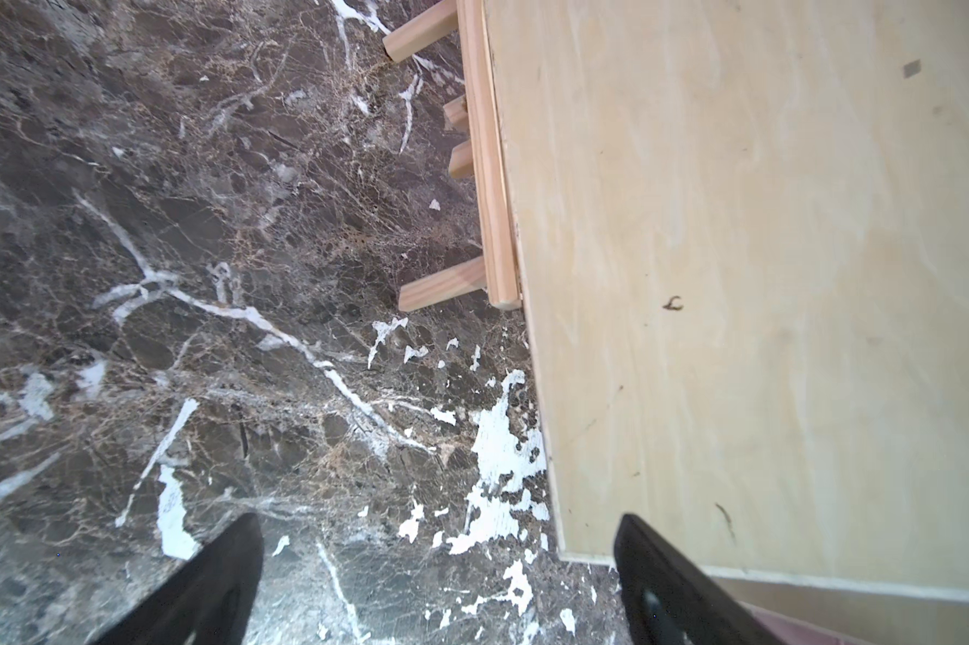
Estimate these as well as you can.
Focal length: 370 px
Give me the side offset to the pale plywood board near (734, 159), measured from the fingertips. Right by 11.5 cm.
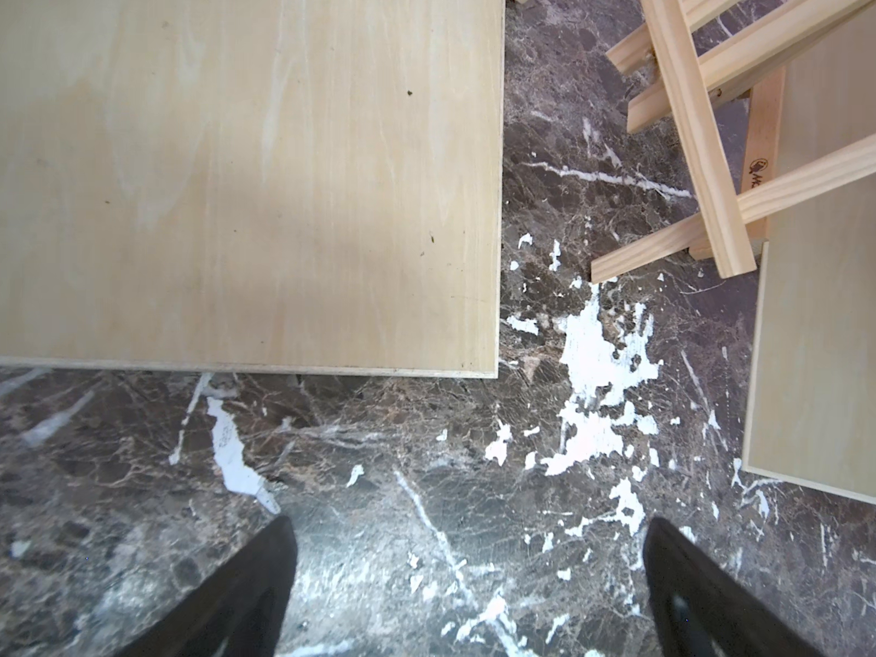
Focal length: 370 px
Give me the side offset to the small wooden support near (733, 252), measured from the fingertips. Right by 13.0 cm.
